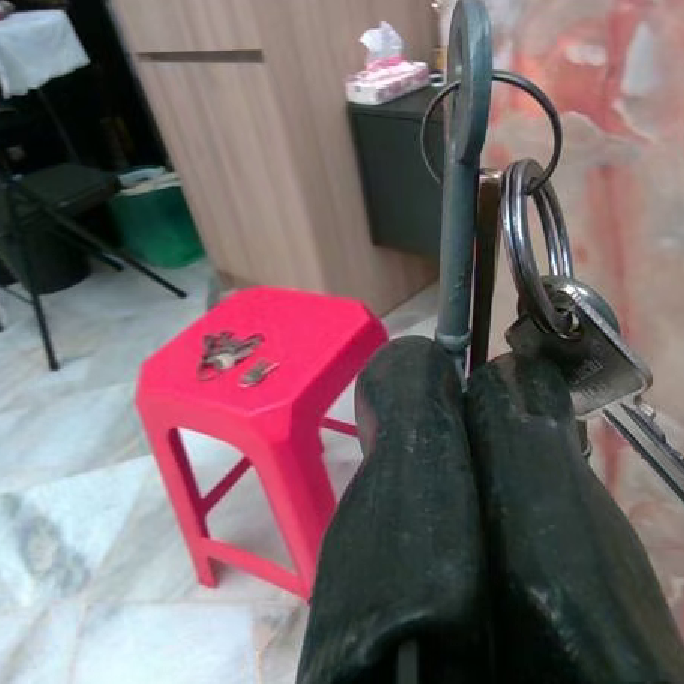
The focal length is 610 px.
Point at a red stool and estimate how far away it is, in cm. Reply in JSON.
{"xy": [320, 338], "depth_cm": 83.6}
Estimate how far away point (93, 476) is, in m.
1.317
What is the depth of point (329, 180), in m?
1.380
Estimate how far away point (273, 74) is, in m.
1.206
